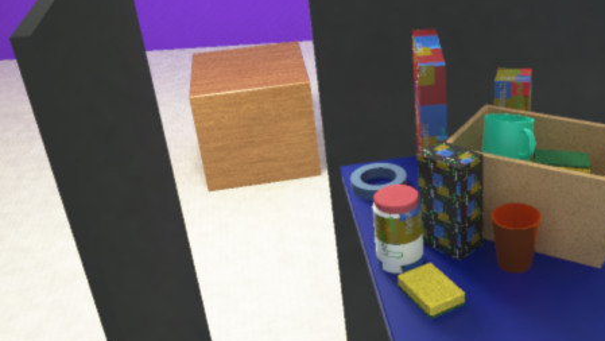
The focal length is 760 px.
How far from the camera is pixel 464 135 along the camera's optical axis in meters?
1.376

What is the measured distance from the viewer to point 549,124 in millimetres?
1387

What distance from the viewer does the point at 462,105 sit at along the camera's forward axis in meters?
1.907

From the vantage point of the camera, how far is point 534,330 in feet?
3.692

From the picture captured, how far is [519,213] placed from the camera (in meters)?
1.272

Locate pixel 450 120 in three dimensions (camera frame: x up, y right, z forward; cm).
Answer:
(12.8, 38.1, 192.3)

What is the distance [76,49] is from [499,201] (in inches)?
28.81

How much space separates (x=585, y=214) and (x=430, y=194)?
0.262 metres

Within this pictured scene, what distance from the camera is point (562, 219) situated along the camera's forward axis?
1.240 meters

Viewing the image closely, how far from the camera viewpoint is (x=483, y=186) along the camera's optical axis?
128.3 cm

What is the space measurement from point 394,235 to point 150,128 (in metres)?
0.496

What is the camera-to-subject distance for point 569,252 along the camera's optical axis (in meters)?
1.261

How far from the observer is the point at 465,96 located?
1895 millimetres

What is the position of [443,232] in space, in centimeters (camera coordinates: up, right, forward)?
(-10.8, 24.8, 130.9)

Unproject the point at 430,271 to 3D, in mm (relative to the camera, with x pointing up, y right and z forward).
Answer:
(-169, 214, 1248)
